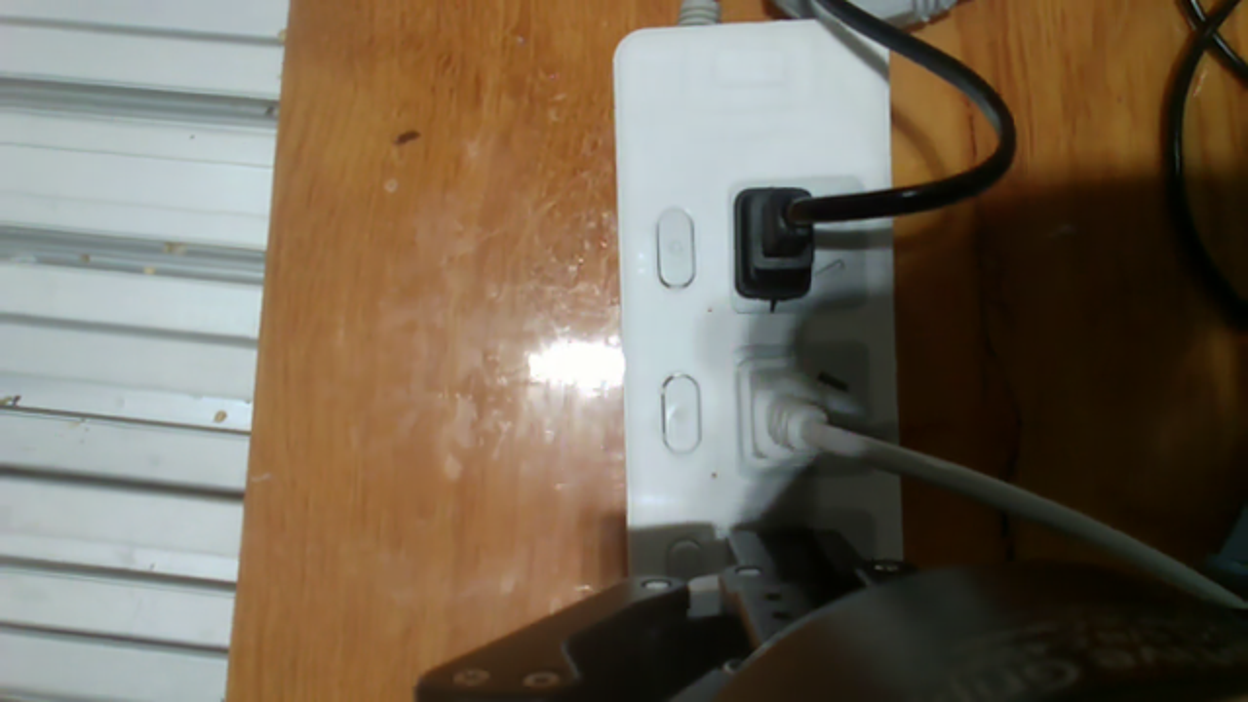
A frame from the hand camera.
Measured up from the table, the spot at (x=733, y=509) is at 44 mm.
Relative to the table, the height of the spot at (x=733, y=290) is 30 mm.
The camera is 249 mm above the table.
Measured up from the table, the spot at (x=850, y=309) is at 27 mm.
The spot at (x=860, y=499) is 41 mm above the table.
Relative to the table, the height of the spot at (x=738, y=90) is 30 mm.
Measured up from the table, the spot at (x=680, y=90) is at 31 mm.
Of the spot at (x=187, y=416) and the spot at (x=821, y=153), the spot at (x=821, y=153) is higher.
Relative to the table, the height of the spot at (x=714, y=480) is 44 mm.
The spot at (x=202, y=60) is 0 mm above the table.
